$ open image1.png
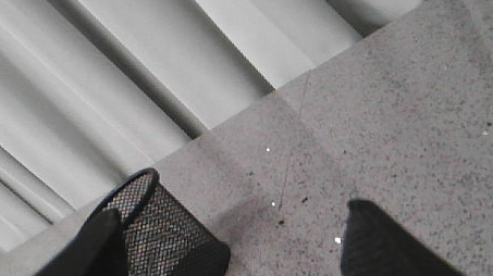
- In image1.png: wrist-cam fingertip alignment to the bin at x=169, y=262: left 1.9 in; down 7.4 in
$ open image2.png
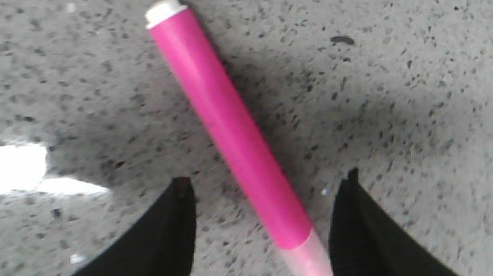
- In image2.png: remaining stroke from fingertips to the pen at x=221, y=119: 1.8 in
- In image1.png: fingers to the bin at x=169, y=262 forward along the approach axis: 9.4 in
